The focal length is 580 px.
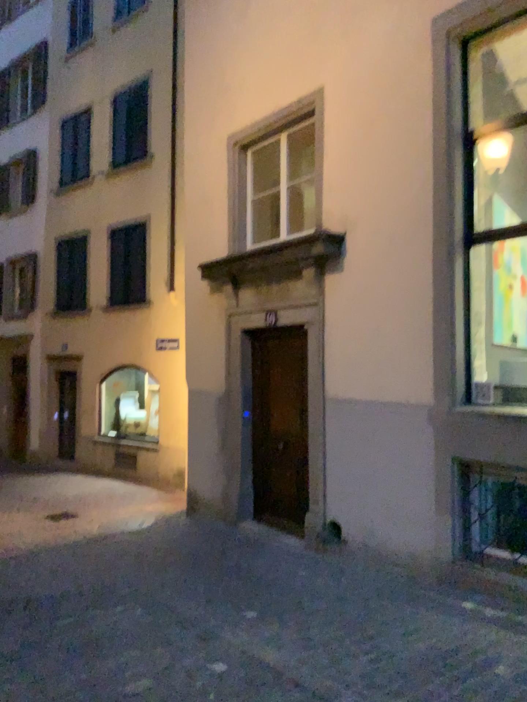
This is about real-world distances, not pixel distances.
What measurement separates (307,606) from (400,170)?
3.52 meters

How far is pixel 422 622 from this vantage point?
144 inches

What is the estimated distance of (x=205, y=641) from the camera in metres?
3.49

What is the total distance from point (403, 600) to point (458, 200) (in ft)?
9.99

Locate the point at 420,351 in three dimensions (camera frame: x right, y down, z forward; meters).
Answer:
(1.30, 0.06, 4.82)

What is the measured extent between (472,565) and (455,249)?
8.07 feet

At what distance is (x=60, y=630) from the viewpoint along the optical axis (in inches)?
146

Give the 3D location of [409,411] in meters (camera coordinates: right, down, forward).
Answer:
(1.22, 0.57, 4.86)

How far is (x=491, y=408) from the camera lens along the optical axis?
14.7ft

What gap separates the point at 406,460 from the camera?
16.0 feet

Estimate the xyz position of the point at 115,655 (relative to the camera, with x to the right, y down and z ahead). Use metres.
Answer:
(-0.84, 1.78, 3.33)

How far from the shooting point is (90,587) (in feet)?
14.8

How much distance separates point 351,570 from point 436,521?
796mm

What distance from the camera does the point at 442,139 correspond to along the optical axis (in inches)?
184

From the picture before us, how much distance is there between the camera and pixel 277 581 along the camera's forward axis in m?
4.50

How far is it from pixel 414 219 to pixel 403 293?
2.05 ft

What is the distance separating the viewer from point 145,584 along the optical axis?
14.9 feet
